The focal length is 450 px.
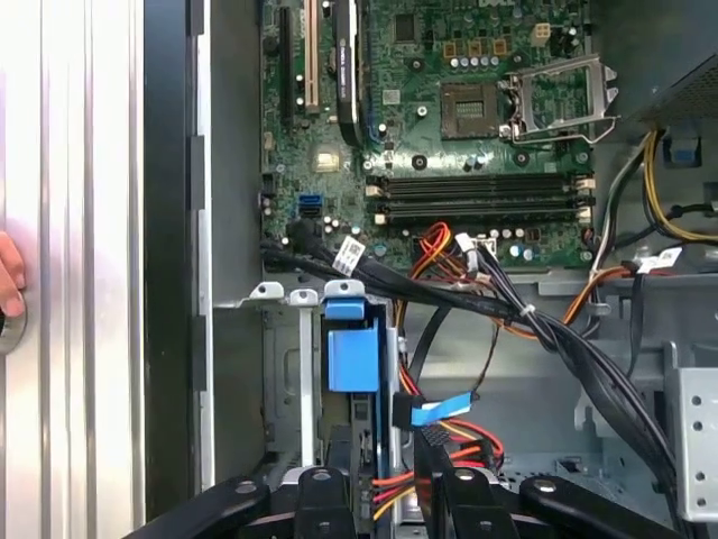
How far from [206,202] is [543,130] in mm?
244

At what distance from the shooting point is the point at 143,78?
185 mm

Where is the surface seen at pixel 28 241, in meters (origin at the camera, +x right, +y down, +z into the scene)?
(-0.279, -0.028, 0.374)

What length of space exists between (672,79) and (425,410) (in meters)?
0.227

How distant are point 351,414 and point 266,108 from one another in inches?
9.88

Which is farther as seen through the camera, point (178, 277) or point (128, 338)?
point (128, 338)

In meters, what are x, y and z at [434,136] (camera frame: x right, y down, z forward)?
(0.059, -0.103, 0.333)

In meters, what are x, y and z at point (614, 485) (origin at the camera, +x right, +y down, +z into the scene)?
(0.174, 0.143, 0.297)

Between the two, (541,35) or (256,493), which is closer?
(256,493)

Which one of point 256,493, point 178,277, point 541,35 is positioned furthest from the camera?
point 541,35

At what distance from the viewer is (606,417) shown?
0.709 feet

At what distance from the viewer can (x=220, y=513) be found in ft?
0.310

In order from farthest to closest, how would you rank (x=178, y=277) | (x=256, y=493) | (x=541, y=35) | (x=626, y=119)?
1. (x=541, y=35)
2. (x=626, y=119)
3. (x=178, y=277)
4. (x=256, y=493)

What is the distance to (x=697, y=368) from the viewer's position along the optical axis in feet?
0.579

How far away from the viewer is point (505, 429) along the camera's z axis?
33.9cm

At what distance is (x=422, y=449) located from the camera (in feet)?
0.465

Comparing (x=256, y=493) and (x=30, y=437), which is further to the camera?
(x=30, y=437)

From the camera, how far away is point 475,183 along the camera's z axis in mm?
321

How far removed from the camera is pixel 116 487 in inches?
14.27

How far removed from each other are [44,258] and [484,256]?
1.173 feet

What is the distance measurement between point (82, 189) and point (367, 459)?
0.333m

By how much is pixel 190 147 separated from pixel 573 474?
32.6cm

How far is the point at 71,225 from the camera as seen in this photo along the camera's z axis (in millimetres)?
372
